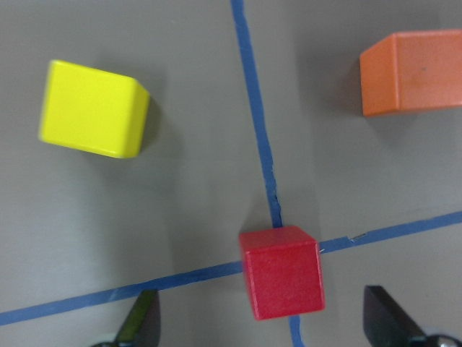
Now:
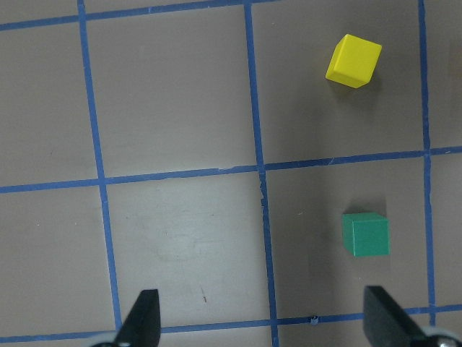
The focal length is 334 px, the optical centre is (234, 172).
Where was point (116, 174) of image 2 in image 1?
out of view
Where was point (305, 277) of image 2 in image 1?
out of view
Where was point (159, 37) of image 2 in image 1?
out of view
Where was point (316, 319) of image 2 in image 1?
out of view
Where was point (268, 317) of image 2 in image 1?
out of view
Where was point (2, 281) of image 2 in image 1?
out of view
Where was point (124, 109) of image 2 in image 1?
out of view
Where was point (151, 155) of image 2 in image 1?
out of view
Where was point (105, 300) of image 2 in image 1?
out of view
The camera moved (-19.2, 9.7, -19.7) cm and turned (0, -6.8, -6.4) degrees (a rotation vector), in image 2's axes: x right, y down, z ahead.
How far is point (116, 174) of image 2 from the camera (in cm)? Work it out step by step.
Match in image 1: out of view, so can't triangulate
Depth ≈ 50.0 cm
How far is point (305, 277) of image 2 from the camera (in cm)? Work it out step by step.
Match in image 1: out of view, so can't triangulate
Depth ≈ 50.5 cm
